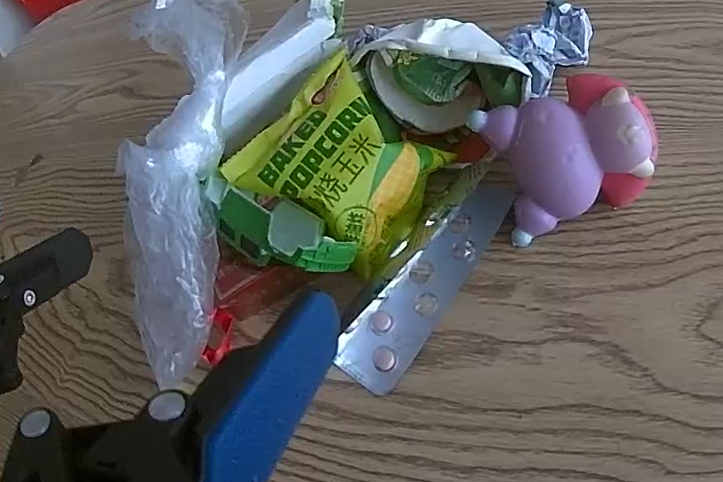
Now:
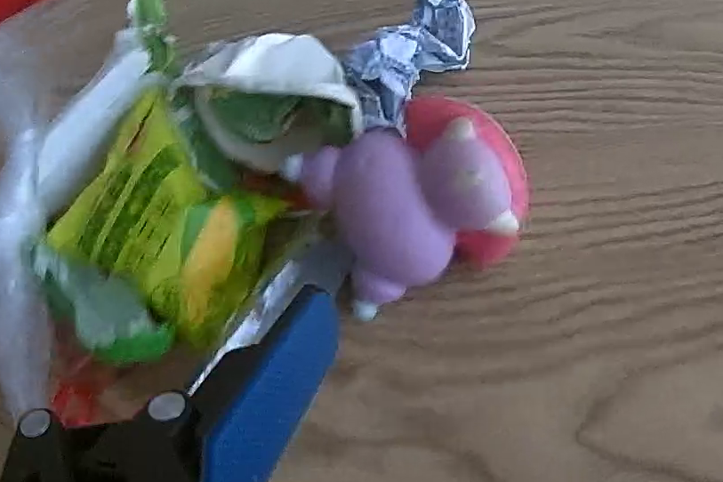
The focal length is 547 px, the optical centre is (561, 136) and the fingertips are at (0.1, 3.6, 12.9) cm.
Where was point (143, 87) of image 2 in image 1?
[329, 49]
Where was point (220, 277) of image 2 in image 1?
[395, 210]
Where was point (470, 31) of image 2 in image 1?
[589, 36]
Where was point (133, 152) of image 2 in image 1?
[322, 100]
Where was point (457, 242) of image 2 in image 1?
[602, 185]
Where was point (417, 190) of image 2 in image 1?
[584, 140]
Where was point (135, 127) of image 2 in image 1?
[322, 81]
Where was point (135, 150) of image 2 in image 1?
[324, 99]
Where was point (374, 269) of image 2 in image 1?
[540, 203]
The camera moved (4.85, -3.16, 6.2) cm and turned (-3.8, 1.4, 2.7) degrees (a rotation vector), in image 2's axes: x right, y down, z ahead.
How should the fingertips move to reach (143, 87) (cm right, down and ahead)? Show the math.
Match in image 1: (329, 49)
Lens distortion: too large to triangulate
Depth by eye ~ 17.1 cm
Right of the camera ~ -16.7 cm
Down from the camera ~ -2.0 cm
Offset = (right, down, depth) - fingertips = (-16.7, -2.0, 17.1) - (0.1, 3.6, 12.9) = (-16.8, -5.6, 4.2) cm
Between the fingers? no
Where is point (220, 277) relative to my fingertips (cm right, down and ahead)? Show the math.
Match in image 1: (395, 210)
Lens distortion: too large to triangulate
Depth by eye ~ 16.5 cm
Right of the camera ~ -12.3 cm
Down from the camera ~ 5.1 cm
Offset = (right, down, depth) - fingertips = (-12.3, 5.1, 16.5) - (0.1, 3.6, 12.9) = (-12.4, 1.5, 3.6) cm
Between the fingers? no
